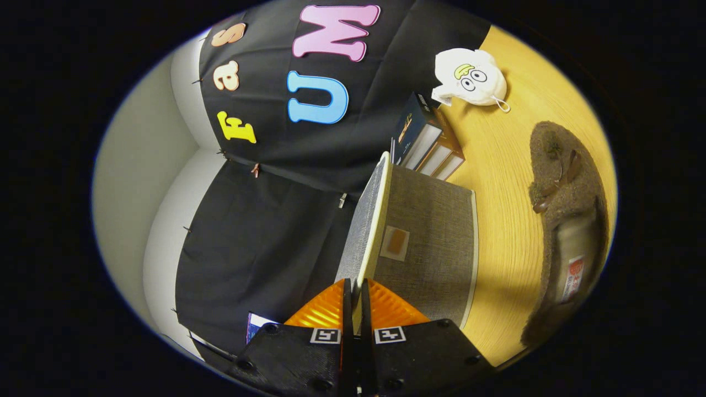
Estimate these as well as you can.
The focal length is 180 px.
The actual distance between the storage box at (436, 242) and the spot at pixel (316, 275) is close to 931 mm.
Depth-wise, the spot at pixel (349, 111) exceeds the desk at (507, 166) by 479 mm.
The distance from the camera to the spot at pixel (304, 296) is 906 mm.
Of the pair the spot at pixel (229, 194) and the storage box at (436, 242), the one farther out is the spot at pixel (229, 194).
distance from the spot at pixel (229, 194) to the desk at (507, 166) is roughly 1416 mm
Between the spot at pixel (316, 275) and the spot at pixel (490, 209), the one that lies farther from the camera is the spot at pixel (316, 275).
The spot at pixel (315, 103) has a depth from the camera of 661 mm.
